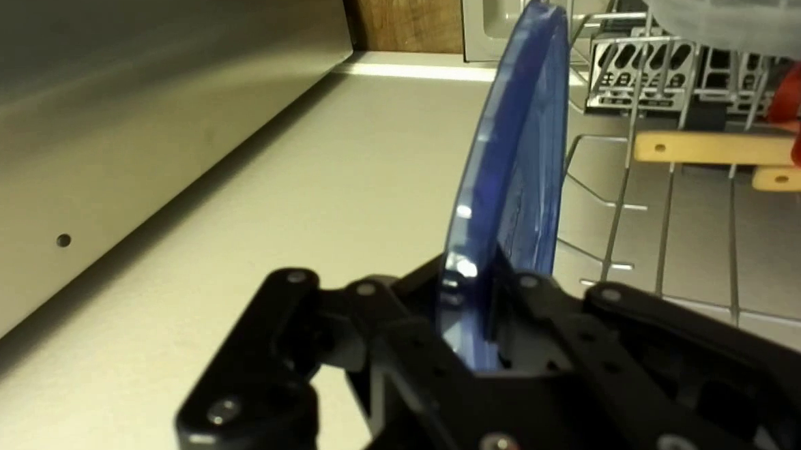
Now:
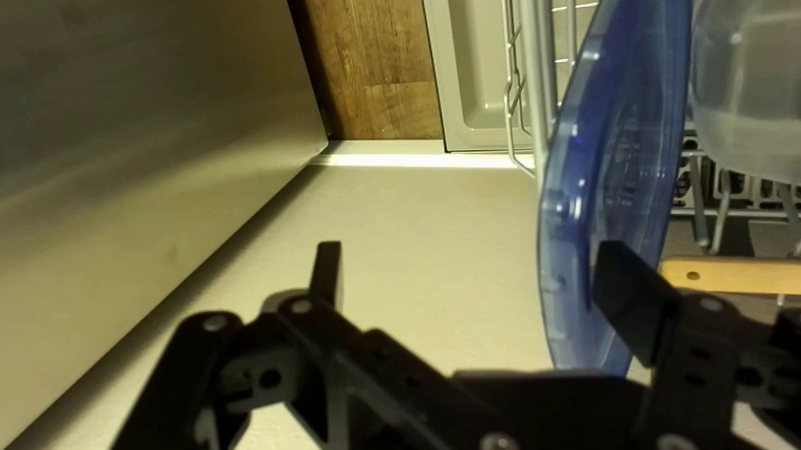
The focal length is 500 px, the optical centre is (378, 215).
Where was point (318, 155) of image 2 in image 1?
[342, 63]
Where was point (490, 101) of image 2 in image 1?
[510, 11]
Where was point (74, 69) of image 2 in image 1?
out of view
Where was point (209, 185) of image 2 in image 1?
[242, 78]
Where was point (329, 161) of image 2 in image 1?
[352, 69]
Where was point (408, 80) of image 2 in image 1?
out of view
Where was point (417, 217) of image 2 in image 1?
[432, 122]
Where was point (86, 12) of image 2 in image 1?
out of view
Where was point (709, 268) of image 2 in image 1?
[675, 141]
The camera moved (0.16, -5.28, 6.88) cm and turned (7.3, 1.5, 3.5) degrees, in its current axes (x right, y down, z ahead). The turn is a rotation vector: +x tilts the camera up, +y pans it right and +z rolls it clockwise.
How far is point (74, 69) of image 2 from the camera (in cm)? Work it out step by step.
Same point in image 1: out of view, so can't triangulate
Depth by eye ~ 51.5 cm
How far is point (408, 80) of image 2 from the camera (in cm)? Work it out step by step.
Same point in image 1: out of view, so can't triangulate
Depth by eye ~ 92.6 cm
